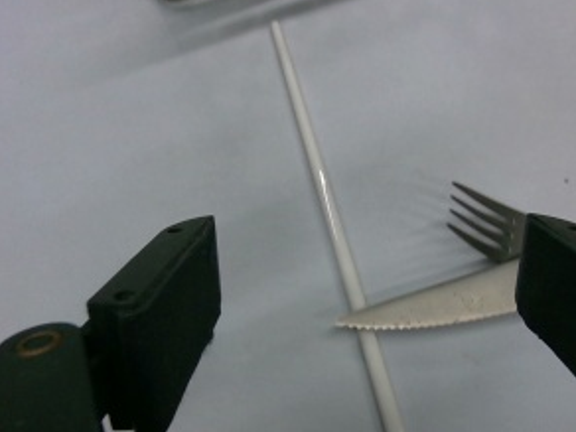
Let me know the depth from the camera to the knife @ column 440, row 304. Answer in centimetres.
15.4
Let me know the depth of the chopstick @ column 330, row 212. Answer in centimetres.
17.0
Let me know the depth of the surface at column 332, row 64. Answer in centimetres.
18.5
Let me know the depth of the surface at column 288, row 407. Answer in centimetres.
15.5
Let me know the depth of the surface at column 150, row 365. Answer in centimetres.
7.1
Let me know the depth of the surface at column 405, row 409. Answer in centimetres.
15.3
